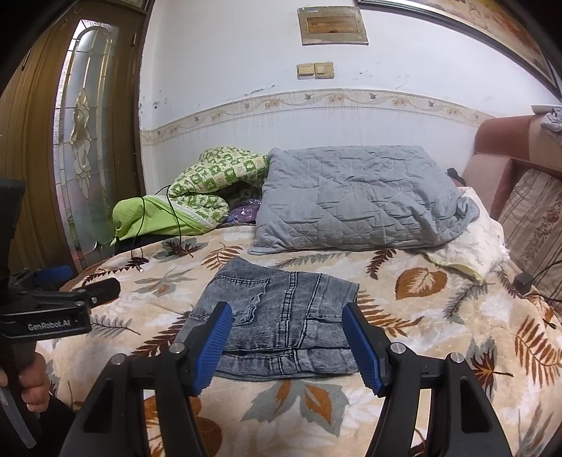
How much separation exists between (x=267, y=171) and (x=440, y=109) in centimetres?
89.7

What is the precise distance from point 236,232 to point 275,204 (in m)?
0.184

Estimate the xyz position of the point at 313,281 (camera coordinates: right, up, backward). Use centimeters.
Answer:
(4.5, -5.2, -33.9)

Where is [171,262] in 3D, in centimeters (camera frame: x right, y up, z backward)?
(-31.8, -4.0, -54.9)

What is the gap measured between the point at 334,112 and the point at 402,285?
80.2 centimetres

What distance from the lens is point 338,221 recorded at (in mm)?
520

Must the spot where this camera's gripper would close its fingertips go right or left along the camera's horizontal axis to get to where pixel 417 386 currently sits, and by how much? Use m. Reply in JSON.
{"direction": "right", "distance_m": 0.044}

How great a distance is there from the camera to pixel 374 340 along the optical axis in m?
0.081

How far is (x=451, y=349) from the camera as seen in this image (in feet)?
0.667

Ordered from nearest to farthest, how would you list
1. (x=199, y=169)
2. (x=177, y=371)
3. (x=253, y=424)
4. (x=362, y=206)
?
(x=177, y=371)
(x=253, y=424)
(x=362, y=206)
(x=199, y=169)

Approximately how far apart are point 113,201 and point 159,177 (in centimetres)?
33.7

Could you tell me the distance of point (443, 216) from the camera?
16.68 inches

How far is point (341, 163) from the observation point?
610mm

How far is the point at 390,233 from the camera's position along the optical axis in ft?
1.616

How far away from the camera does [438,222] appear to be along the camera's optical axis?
43.2 centimetres

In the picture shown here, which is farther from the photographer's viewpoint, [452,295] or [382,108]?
[382,108]

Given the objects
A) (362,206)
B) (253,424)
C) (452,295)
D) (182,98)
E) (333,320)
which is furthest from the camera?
(182,98)

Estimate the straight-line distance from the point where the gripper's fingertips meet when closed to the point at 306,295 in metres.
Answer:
0.187

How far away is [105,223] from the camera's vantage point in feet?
2.753

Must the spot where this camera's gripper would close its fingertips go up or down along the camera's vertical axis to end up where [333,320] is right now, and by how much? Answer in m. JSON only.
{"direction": "down", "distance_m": 0.052}

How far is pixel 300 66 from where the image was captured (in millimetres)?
747

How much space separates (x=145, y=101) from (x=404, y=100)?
56.61 inches

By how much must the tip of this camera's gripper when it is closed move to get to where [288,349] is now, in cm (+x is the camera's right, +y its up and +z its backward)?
(0.3, -7.8, -9.6)

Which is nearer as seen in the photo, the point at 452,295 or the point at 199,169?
the point at 452,295

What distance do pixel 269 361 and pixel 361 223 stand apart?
40.0 centimetres

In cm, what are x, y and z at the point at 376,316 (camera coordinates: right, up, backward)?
(15.3, -11.3, -32.6)

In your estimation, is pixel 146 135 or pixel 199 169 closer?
pixel 199 169
